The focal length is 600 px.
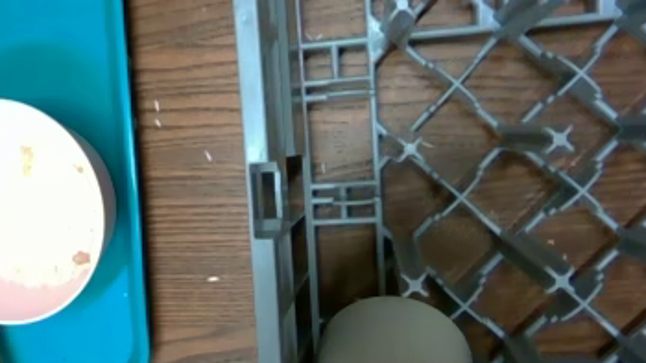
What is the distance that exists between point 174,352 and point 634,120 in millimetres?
267

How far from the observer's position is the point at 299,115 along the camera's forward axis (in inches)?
12.09

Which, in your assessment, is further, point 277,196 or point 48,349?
point 48,349

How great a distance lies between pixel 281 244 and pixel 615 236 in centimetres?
17.0

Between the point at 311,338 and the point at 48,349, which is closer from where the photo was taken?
the point at 311,338

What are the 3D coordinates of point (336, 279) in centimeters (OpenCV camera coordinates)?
(0.6, 5.3, 32.3)

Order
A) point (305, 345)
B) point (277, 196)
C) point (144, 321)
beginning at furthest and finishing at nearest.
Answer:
point (144, 321), point (305, 345), point (277, 196)

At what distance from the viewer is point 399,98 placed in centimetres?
31.5

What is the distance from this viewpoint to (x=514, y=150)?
0.30 m

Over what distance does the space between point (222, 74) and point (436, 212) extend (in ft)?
0.44

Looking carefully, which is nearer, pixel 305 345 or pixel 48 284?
pixel 305 345

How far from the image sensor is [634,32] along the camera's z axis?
0.990ft

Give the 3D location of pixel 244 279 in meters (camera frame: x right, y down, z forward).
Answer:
(-0.045, 0.056, 0.335)

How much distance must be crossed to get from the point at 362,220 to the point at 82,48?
18.3cm

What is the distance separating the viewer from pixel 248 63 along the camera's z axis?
0.22m

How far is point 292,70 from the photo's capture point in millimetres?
297

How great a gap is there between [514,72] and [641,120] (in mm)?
60

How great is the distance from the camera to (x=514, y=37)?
301 millimetres

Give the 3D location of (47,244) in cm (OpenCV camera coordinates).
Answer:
(-16.0, 3.6, 32.8)

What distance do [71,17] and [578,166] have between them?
27.9 cm

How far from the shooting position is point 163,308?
0.34 meters

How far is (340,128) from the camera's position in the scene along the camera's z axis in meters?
0.32

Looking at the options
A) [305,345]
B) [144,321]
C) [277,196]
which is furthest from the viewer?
[144,321]
